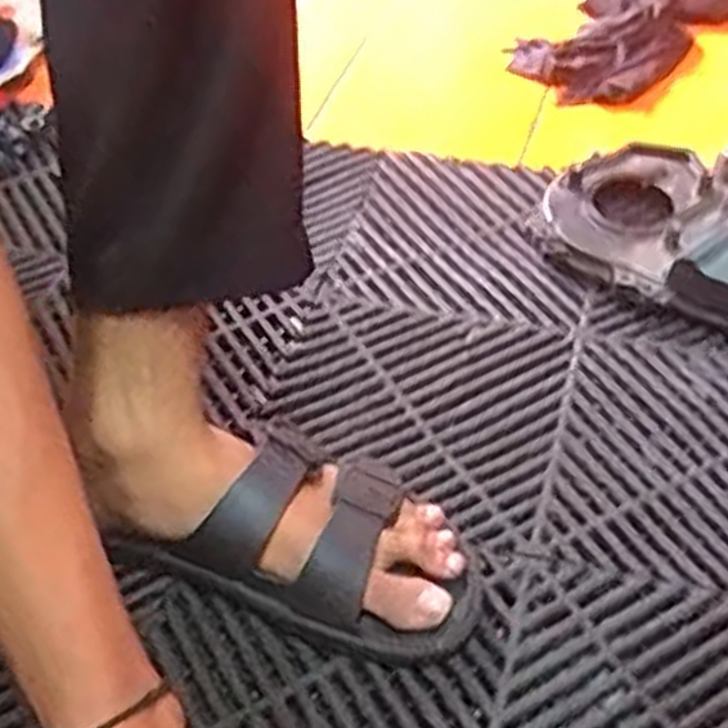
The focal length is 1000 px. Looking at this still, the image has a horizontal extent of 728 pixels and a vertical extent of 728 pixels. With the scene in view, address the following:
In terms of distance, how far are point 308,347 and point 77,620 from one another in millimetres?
384

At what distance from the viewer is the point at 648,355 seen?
0.700 m

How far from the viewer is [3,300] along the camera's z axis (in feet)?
1.236

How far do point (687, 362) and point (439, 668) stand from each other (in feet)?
0.976

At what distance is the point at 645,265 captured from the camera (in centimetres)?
72.2

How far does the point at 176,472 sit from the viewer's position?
0.537 metres

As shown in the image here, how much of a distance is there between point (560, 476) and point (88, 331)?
0.976 feet

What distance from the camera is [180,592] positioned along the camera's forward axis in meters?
0.580

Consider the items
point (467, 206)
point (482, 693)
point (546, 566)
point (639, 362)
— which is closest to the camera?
point (482, 693)

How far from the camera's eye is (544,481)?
62.3cm

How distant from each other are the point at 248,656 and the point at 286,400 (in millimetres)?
196

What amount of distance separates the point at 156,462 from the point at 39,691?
0.180 m

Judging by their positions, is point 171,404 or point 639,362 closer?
point 171,404

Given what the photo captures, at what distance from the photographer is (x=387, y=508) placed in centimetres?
56.7

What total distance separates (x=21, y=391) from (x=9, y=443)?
0.020 m

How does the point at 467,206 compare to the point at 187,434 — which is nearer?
the point at 187,434

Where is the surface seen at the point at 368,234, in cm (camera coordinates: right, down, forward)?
(0.6, -10.3, 82.8)

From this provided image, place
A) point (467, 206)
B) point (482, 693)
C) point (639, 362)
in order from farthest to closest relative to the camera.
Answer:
1. point (467, 206)
2. point (639, 362)
3. point (482, 693)

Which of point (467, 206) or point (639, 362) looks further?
point (467, 206)

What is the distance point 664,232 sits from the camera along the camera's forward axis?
735 mm

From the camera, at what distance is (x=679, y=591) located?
22.00 inches

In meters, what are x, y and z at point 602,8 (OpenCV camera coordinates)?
(0.250, -0.365, 1.056)

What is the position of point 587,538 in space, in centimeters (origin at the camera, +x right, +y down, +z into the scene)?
(13.6, 10.6, 58.9)
